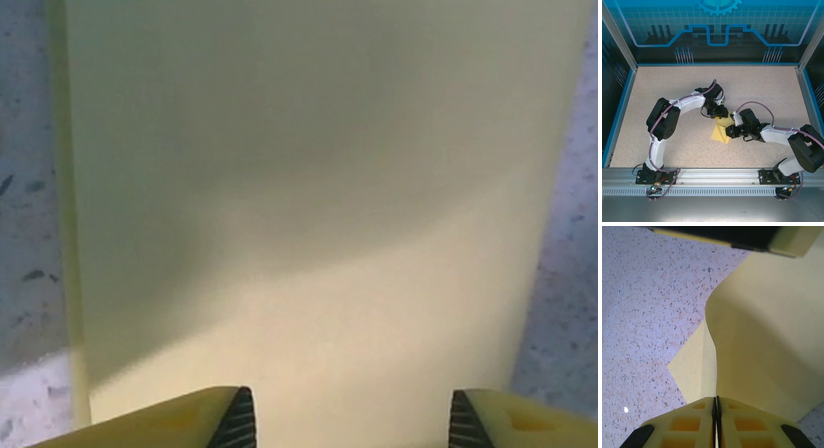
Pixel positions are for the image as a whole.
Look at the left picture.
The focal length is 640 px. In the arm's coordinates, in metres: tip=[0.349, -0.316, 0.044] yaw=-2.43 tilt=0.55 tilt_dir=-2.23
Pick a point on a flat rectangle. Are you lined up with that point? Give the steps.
Flat rectangle: at (309, 154)
Going straight down, the gripper lands at: (267, 319)
Error right in the picture ≈ 0.009 m
Error up in the picture ≈ 0.030 m
Picture right, in the arm's axes = (cos(yaw), sin(yaw)) = (cos(-2.43), sin(-2.43)) = (-0.757, -0.653)
Picture up, in the arm's axes = (-sin(yaw), cos(yaw)) = (0.653, -0.757)
Move = error right × picture right + error up × picture up = 0.009 × (-0.757, -0.653) + 0.030 × (0.653, -0.757) = (0.013, -0.029) m
Goal = tip + move = (0.349, -0.316) + (0.013, -0.029) = (0.362, -0.345) m
Distance to move = √(0.013² + (-0.029)²) = 0.032 m
Lined up (within 0.02 m)? 0.032 ≥ 0.02, so no
